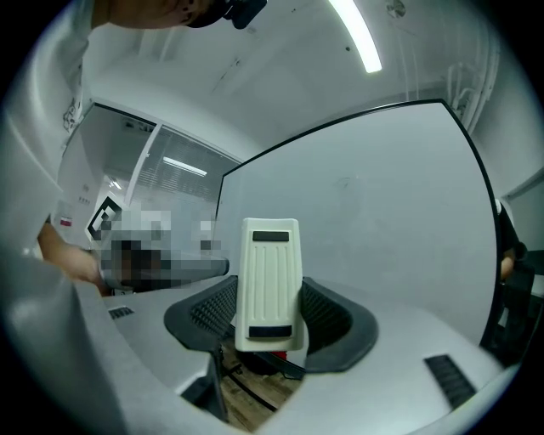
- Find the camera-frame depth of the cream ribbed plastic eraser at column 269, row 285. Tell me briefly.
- Around 4 in.
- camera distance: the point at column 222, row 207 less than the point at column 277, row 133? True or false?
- True.
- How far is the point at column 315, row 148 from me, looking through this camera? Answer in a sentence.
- The camera is 17 in from the point at column 315, row 148.
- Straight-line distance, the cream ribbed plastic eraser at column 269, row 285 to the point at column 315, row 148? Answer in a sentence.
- It's about 19 in.
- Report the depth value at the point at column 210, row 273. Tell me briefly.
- Around 5 in.
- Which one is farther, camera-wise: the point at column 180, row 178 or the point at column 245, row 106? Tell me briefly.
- The point at column 245, row 106.
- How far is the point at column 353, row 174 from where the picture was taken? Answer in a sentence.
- I'd say 13 in.
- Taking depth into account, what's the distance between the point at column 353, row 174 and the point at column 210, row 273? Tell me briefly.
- Close to 16 in.
